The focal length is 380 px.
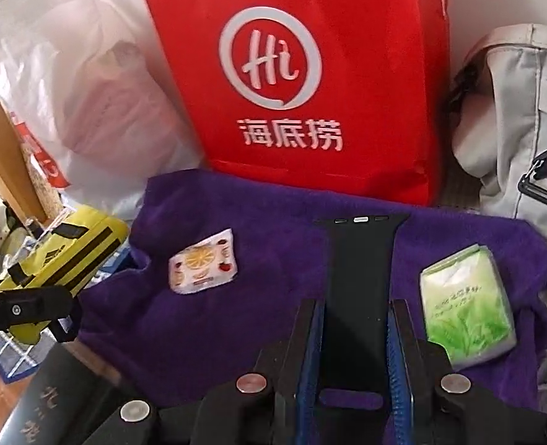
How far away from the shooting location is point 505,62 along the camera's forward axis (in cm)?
20.3

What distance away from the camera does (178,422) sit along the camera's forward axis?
0.071 metres

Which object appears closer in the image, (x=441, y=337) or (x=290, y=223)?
(x=441, y=337)

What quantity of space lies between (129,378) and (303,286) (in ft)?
0.494

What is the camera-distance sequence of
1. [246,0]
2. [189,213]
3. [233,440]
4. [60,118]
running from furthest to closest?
[189,213]
[60,118]
[246,0]
[233,440]

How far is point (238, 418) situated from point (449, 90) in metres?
0.311

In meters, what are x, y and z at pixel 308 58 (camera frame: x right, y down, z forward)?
(0.021, -0.114, 0.248)

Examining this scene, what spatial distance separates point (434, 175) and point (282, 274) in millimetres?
150

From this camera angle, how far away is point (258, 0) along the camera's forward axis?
9.17 inches

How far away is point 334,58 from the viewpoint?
0.239 metres

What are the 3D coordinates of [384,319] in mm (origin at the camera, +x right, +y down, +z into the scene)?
(34, 31, 114)

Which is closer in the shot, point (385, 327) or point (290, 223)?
point (385, 327)

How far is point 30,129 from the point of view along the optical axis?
12.71 inches

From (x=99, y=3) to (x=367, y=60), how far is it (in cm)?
27.5

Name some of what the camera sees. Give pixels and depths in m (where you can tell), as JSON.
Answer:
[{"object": "black watch strap", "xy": [355, 287], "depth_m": 0.121}, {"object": "dark box", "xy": [48, 411]}, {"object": "red paper bag", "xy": [308, 58], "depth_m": 0.248}, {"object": "small fruit-print sachet", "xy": [203, 265], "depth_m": 0.339}, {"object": "green tissue pack", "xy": [466, 303], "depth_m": 0.212}, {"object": "purple towel", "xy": [277, 263], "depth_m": 0.322}]

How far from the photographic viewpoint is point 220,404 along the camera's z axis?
6.9 centimetres

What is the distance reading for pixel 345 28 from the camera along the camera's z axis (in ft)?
0.725

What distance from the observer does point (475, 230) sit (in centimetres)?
25.6
